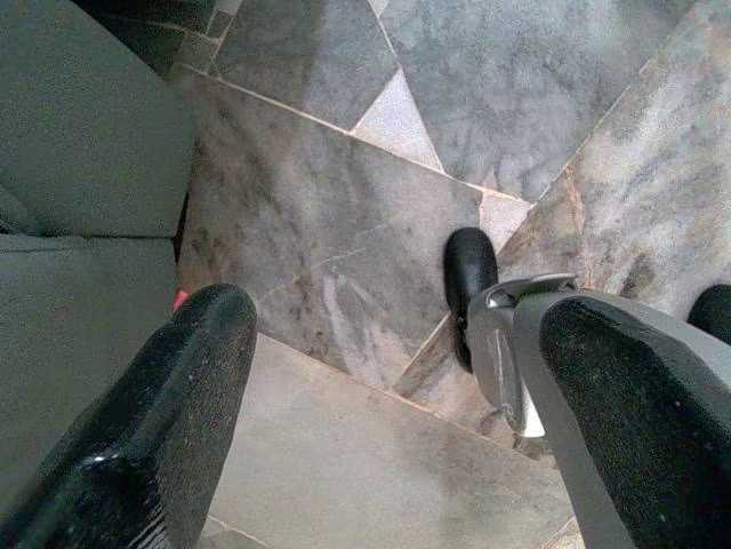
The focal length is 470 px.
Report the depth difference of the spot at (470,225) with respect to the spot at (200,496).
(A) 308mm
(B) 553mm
(B)
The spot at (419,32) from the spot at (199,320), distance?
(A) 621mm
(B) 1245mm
(A)
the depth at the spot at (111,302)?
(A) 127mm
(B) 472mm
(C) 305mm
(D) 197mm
(B)
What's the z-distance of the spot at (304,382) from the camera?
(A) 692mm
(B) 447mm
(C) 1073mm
(A)
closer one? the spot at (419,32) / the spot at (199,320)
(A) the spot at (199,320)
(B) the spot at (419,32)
(A)
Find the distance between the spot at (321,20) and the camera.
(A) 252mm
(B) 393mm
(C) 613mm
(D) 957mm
(C)
